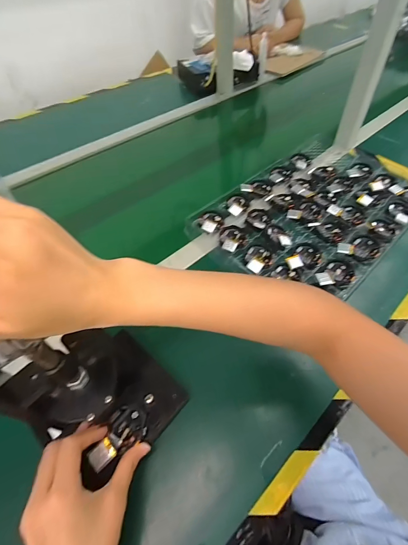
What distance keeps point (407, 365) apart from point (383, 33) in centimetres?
57.8

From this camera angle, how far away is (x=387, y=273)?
449 mm

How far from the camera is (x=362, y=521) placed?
401mm

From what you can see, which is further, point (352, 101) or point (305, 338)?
point (352, 101)

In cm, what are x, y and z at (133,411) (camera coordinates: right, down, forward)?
(-7.8, 15.4, 34.8)

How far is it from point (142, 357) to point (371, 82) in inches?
26.14

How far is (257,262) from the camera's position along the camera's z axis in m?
0.456

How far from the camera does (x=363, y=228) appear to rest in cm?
47.8

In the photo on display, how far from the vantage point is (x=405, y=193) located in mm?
526

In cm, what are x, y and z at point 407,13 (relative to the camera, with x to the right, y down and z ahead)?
(95.6, -121.7, 111.7)

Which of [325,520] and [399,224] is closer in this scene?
[325,520]

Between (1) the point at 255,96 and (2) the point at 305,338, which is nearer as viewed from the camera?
(2) the point at 305,338

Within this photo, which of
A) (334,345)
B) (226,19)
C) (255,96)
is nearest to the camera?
(334,345)

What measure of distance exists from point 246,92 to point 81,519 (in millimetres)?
1074

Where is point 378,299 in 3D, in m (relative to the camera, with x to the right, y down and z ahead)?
(0.275, 0.038, 0.428)

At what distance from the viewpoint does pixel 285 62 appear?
100.3cm

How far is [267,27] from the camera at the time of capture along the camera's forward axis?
3.697 ft

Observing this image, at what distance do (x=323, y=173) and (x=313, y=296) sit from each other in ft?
1.374

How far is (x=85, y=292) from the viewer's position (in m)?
0.180

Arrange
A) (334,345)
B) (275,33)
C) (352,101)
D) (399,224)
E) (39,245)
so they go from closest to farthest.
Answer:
(39,245)
(334,345)
(399,224)
(352,101)
(275,33)

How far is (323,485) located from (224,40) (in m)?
1.009

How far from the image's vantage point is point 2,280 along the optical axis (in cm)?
13.9

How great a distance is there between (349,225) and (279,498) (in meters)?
0.415
